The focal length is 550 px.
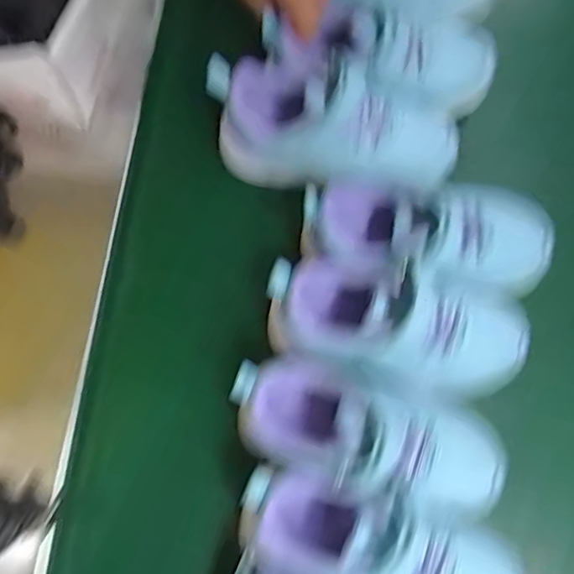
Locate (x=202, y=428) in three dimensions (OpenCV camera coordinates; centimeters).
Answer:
(-6.4, 10.7, 41.4)

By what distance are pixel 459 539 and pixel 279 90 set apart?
0.33m

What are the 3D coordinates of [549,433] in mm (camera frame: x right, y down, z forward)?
(424, 237, 886)

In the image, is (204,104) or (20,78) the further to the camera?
(204,104)

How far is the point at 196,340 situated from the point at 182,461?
93mm

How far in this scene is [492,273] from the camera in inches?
15.51

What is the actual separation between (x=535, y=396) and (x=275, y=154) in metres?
0.68

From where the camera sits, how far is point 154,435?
41.4cm

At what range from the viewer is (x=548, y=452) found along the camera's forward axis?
894 millimetres

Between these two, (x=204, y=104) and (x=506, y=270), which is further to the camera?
(x=204, y=104)

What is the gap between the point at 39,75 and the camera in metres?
0.36

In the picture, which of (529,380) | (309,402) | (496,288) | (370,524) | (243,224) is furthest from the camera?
(529,380)

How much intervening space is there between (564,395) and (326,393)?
678mm

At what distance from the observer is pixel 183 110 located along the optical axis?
1.523ft

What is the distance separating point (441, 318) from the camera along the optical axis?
0.36 meters

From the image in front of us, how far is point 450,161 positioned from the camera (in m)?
0.40

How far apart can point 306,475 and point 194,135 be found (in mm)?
284

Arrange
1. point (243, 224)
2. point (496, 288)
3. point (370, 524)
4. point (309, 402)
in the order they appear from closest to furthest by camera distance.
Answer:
point (370, 524) → point (309, 402) → point (496, 288) → point (243, 224)

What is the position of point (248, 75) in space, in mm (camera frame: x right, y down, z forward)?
(-28, -154, 400)

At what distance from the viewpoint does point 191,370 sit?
433mm

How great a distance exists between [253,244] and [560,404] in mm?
680

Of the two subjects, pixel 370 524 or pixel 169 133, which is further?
pixel 169 133

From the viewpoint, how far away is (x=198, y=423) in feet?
1.36
